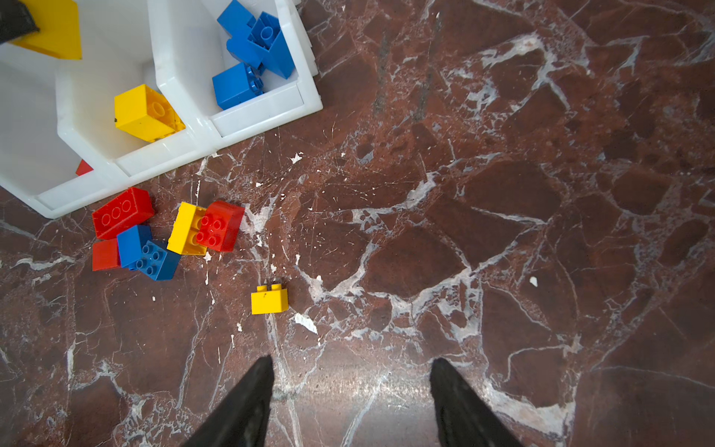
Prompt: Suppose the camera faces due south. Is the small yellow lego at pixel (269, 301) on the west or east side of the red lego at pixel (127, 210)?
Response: west

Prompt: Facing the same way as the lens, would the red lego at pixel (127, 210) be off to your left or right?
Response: left

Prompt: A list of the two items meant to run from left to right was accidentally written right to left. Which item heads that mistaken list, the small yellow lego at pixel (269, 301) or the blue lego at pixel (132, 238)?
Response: the small yellow lego

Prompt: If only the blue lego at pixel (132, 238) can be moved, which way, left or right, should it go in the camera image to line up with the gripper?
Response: right

